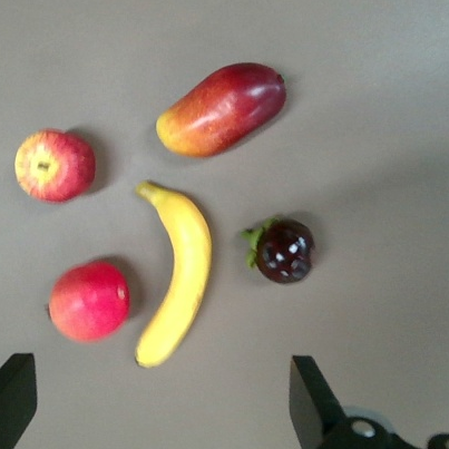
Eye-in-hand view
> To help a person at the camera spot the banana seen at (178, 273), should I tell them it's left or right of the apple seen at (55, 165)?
right
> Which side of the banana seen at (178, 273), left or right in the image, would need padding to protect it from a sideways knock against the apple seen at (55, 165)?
left
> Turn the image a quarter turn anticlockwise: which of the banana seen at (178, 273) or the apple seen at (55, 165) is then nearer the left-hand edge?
the apple
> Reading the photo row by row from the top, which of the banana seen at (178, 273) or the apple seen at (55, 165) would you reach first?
the apple
